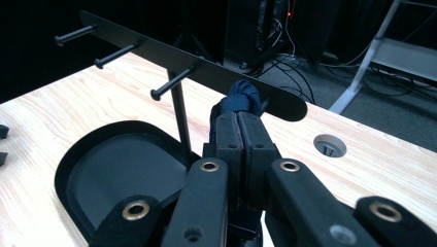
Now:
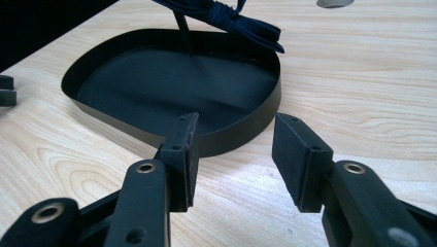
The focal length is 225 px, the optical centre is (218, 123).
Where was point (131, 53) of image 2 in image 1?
[132, 136]
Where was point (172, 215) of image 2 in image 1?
out of view
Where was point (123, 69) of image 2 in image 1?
[120, 158]
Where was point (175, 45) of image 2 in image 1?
[175, 149]
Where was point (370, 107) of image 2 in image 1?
out of view
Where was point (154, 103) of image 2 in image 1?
hidden
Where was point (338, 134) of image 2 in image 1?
out of view
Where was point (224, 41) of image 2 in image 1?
hidden
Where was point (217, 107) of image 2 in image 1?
out of view
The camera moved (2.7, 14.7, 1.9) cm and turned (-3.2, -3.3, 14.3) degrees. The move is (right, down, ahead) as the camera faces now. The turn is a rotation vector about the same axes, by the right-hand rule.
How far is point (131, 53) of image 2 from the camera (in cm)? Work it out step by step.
Match in image 1: (132, 136)
Lens distortion: small
Without the rotation = (132, 136) rotated by (3.2, 3.3, -14.3) degrees = (151, 142)
Shift in y = 142 - 53 = 89 px
Pixels from centre = 142 - 123 = 19 px
Depth = (focal length · move down - pixels from centre · move ahead) / shift = (225 · 14.7 - 19 · 1.9) / 89 = (3307.5 - 36.1) / 89 = 3271.4 / 89 = 36.8 cm
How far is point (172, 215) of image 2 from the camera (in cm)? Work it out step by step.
Match in image 1: out of view, so can't triangulate
Depth by eye ≈ 16.5 cm
